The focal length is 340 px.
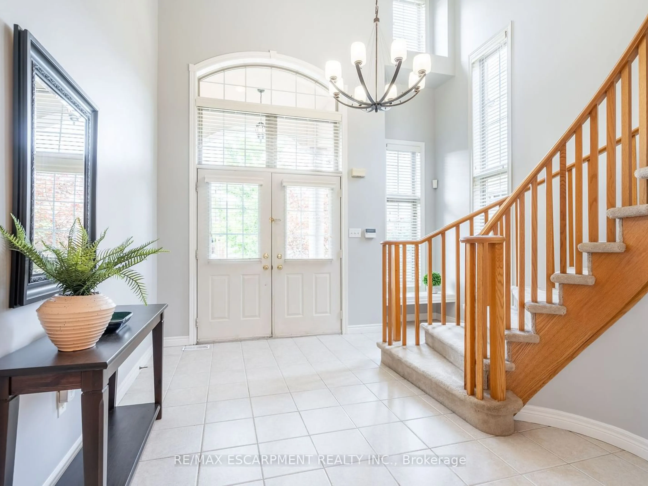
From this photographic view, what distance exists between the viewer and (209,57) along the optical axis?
13.1 ft

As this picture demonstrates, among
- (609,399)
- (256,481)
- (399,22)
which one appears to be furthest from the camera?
(399,22)

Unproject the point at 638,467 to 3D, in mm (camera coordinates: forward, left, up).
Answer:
(1770, -1620, -1157)

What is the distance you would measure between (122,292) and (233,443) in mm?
1432

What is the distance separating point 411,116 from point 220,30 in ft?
9.36

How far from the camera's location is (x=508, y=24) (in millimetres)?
3883

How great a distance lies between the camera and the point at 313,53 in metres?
4.28

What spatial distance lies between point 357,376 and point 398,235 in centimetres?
259

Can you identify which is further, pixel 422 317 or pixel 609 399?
pixel 422 317

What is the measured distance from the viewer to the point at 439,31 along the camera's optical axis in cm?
497

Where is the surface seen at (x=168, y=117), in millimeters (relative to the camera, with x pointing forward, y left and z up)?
(3845, 1766, 1425)

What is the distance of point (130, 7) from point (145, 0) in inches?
24.7

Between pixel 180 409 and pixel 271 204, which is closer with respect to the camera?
pixel 180 409

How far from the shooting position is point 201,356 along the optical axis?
11.5 ft

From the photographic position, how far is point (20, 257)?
1.33 m

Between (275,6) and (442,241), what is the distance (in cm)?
349

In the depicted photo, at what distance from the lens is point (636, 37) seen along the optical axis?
1981 mm

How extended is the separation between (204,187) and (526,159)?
3.59 metres

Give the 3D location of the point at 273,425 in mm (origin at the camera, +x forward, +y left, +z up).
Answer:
(2174, 325, -1173)

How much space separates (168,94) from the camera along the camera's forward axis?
385 centimetres

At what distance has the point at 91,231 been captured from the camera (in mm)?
1992

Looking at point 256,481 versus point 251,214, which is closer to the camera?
point 256,481

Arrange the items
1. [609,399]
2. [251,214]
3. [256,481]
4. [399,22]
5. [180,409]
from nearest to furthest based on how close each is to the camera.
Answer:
1. [256,481]
2. [609,399]
3. [180,409]
4. [251,214]
5. [399,22]
